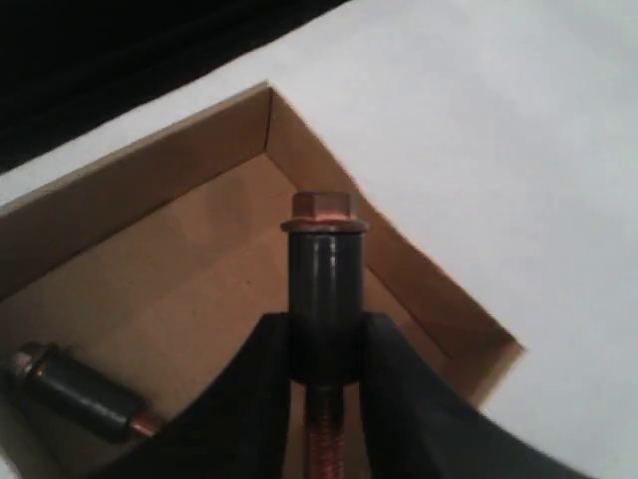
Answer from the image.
<question>depth check: the point at (388, 110) vs the point at (206, 336), which is farther
Tell me briefly.</question>
<answer>The point at (388, 110), it's more distant.</answer>
<question>The point at (300, 369) and the point at (184, 221): which of them is farther from the lens? Tell me briefly.</question>
<answer>Looks like the point at (184, 221).</answer>
<question>Depth of the point at (348, 242) from the viewer in centimeters? No need to be exact. Tell me briefly.</question>
<answer>About 11 centimetres.</answer>
<question>Estimate how far from the lens the point at (390, 169) is. Use centimeters. No need to be exact. Tell me briefly.</question>
<answer>About 25 centimetres.</answer>
<question>Give an estimate of the distance between the point at (206, 336) and the point at (390, 169). Use centimeters. No need to be exact. Tell me briefly.</question>
<answer>12 centimetres or so.</answer>
<question>Depth reading at the point at (26, 17) in centimeters? No need to be exact. Tell me briefly.</question>
<answer>23 centimetres, roughly.</answer>
